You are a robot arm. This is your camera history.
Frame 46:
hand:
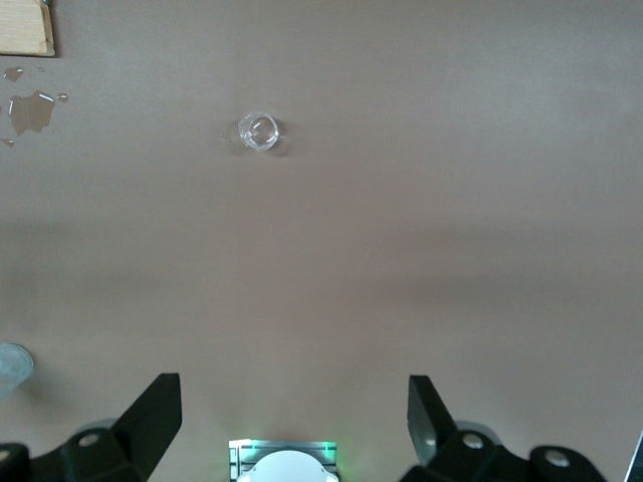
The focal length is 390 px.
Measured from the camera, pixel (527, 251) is 0.621 m away.
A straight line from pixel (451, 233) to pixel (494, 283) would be 0.119 m long.
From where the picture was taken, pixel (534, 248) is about 0.620 m away.
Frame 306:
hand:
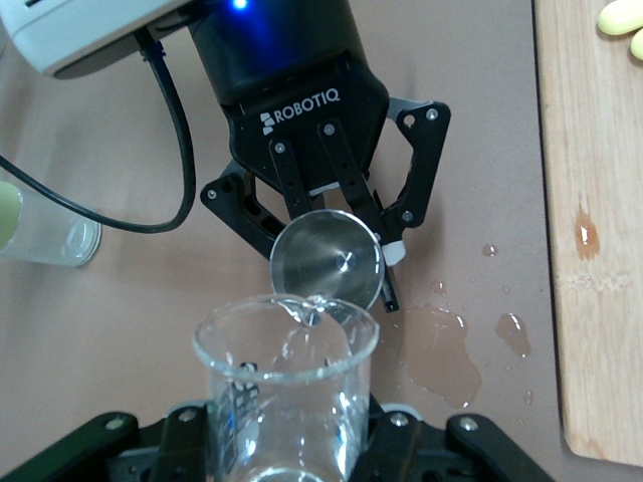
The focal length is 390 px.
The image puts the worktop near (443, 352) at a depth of 0.261 m.
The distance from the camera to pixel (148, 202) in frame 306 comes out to 0.413 m.
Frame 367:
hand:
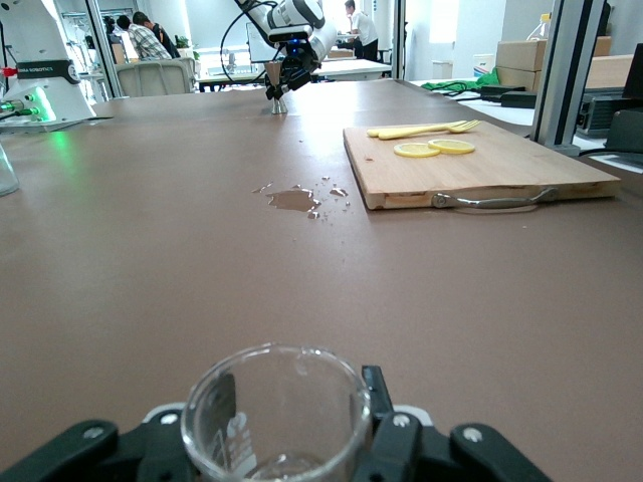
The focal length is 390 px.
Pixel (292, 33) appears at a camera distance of 0.898 m.
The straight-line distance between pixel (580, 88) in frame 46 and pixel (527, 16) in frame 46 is 0.129 m.
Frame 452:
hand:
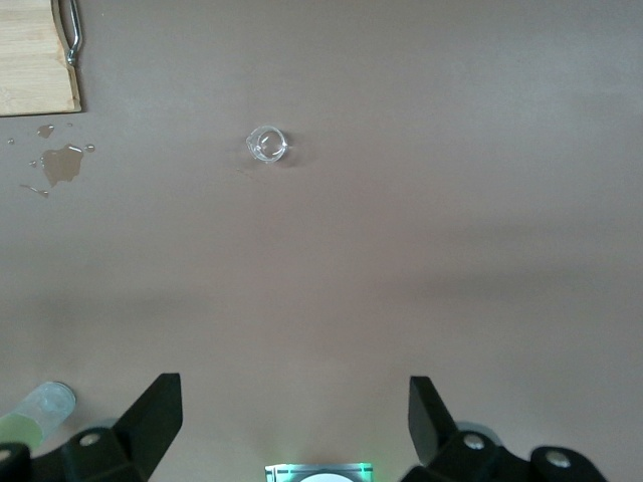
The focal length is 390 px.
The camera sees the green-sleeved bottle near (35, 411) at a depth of 0.609 m.
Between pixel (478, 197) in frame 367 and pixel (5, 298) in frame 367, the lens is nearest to pixel (5, 298) in frame 367.
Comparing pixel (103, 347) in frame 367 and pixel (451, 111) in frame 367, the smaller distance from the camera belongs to pixel (103, 347) in frame 367.
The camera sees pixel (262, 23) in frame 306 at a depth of 0.155 m.
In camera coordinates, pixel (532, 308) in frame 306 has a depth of 0.244 m.
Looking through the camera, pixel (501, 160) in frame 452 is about 0.575 m away.
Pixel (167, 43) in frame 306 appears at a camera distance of 0.454 m.
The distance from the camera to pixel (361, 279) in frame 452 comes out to 0.622 m.
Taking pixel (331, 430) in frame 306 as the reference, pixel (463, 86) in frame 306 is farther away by 0.180 m.
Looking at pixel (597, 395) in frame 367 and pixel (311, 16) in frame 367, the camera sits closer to pixel (597, 395) in frame 367.
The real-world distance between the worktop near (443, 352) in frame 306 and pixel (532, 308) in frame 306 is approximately 0.063 m.
